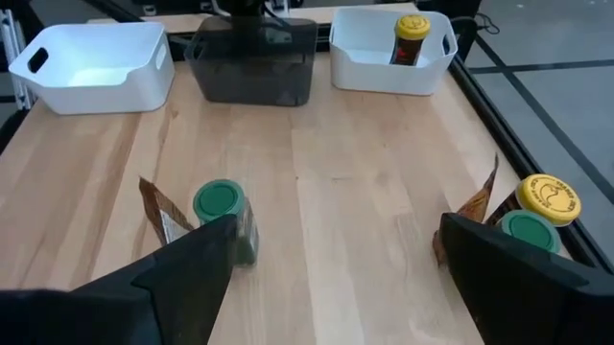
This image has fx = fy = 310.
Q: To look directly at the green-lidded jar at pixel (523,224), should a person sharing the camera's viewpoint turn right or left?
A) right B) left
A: A) right
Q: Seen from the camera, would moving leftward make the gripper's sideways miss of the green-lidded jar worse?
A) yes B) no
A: A) yes
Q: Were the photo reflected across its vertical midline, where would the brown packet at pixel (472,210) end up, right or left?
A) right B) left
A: B) left
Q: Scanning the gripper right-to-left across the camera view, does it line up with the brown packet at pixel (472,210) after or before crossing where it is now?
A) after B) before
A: B) before
